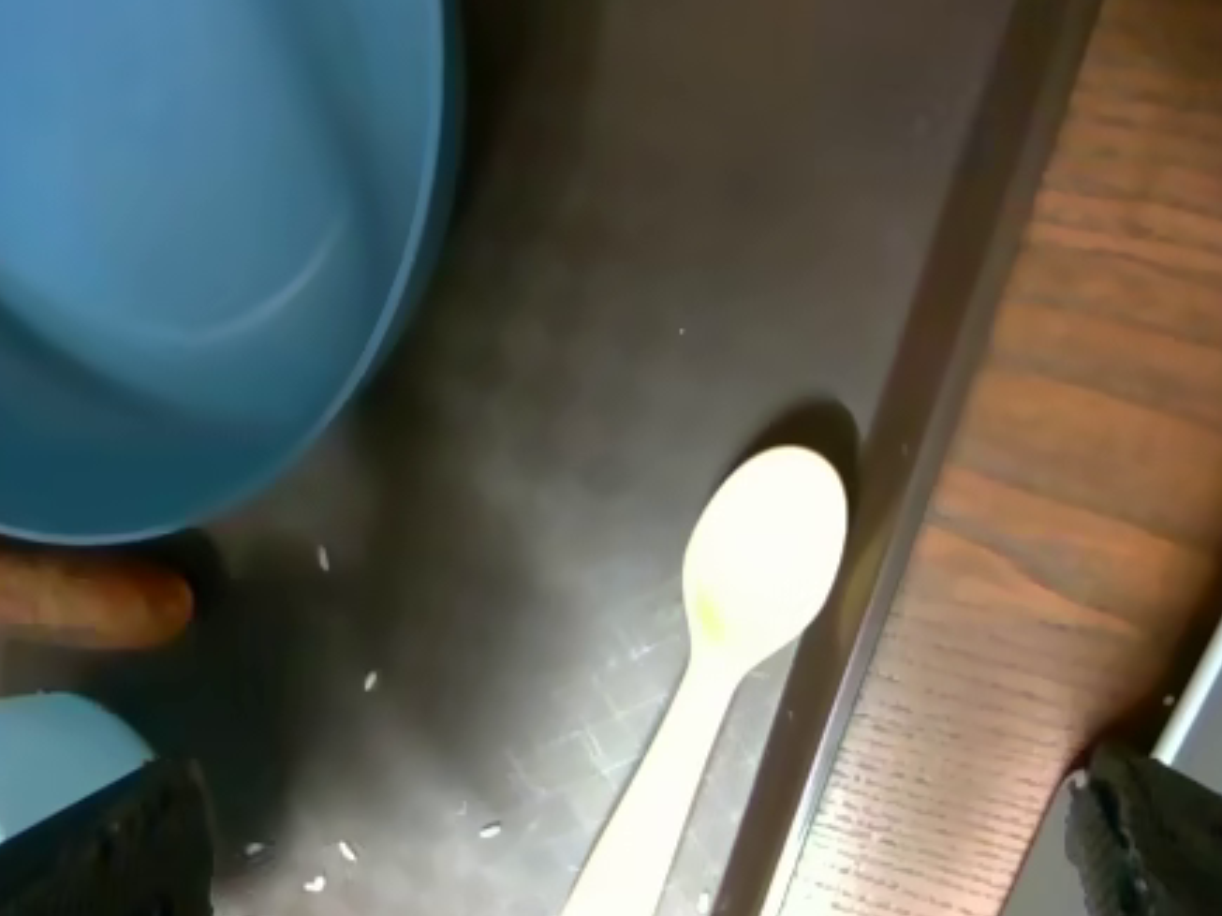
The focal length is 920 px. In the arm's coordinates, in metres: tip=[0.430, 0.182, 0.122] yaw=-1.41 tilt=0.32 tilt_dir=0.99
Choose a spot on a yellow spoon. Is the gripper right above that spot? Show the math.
Yellow spoon: at (768, 538)
Going straight down, the gripper lands at: (751, 543)
Error right in the picture ≈ 0.004 m
Error up in the picture ≈ 0.001 m
Picture right, in the arm's axes = (cos(yaw), sin(yaw)) = (cos(-1.41), sin(-1.41)) = (0.160, -0.987)
Picture up, in the arm's axes = (-sin(yaw), cos(yaw)) = (0.987, 0.160)
Move = error right × picture right + error up × picture up = 0.004 × (0.160, -0.987) + 0.001 × (0.987, 0.160) = (0.002, -0.004) m
New position = tip + move = (0.430, 0.182) + (0.002, -0.004) = (0.432, 0.178) m
Distance to move = √(0.002² + (-0.004)²) = 0.004 m
Lined up (within 0.02 m)? 0.004 < 0.02, so yes
